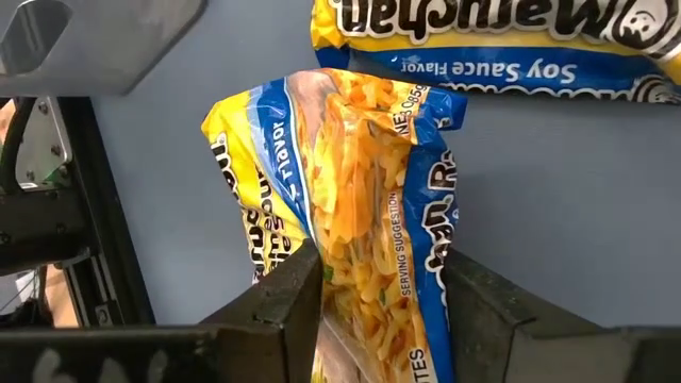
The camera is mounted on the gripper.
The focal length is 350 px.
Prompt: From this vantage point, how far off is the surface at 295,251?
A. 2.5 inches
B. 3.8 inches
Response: B

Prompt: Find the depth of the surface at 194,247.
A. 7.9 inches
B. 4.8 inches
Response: A

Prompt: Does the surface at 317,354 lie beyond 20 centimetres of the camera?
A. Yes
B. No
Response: B

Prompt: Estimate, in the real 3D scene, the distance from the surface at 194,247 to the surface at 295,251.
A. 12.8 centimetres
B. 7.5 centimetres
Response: A

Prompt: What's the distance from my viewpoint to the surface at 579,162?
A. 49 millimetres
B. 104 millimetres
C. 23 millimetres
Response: B

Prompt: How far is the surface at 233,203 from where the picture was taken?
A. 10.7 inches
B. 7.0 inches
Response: B

